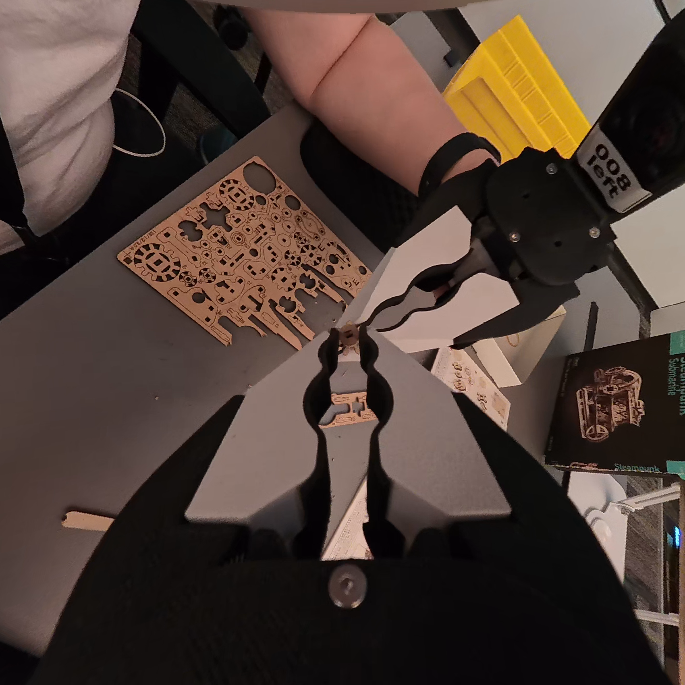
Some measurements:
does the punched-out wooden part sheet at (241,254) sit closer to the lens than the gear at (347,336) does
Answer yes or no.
no
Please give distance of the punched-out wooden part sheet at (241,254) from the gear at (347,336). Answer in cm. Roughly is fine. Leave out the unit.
17
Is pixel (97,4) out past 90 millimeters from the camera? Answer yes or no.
yes
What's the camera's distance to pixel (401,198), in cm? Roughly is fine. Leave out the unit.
39
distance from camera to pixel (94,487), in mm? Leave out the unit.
206
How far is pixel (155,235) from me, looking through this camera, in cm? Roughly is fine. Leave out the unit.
26
